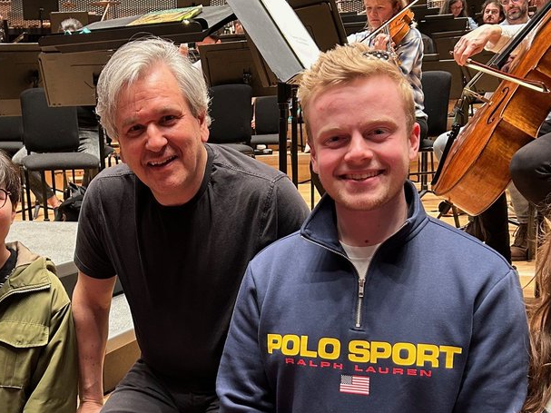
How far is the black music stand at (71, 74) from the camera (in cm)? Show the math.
Opposite edges: (39, 54), (112, 53)
Real size ≈ 33.7 cm
Apparent size = sqrt((112 - 39)^2 + (54 - 53)^2) = 73 px
Focal length ≈ 780 px
Depth = focal length * real size / apparent size = 780 * 33.7 / 73 = 360.1 cm
